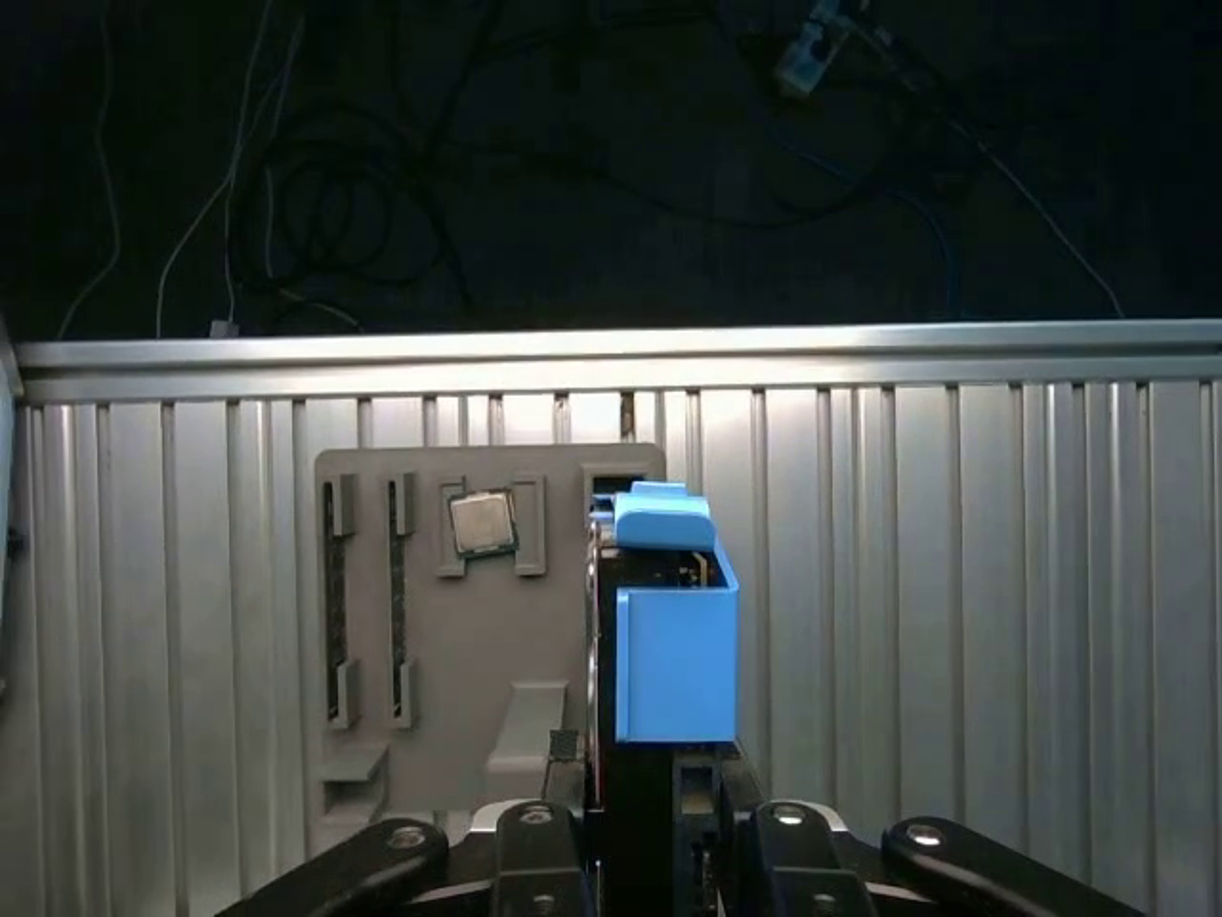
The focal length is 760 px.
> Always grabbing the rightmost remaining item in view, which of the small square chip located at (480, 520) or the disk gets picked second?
the small square chip
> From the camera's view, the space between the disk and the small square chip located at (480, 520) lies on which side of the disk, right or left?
left
